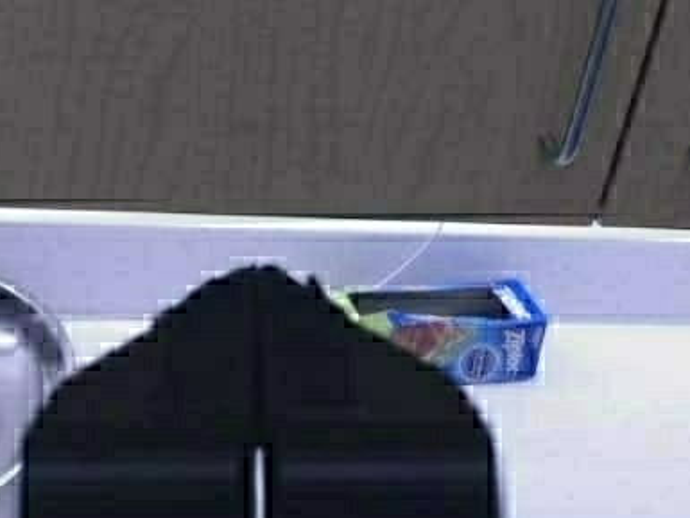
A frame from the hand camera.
[request] Give the depth of point (432, 250) relative to the camera.
[reply] 0.960 m
[request] Point (563, 325) is how far from the camera?
[reply] 1.047 m
[request] Guess how far point (651, 280) is from the lens.
[reply] 1.028 m
[request] i need the depth for point (569, 314)
[reply] 1.030 m
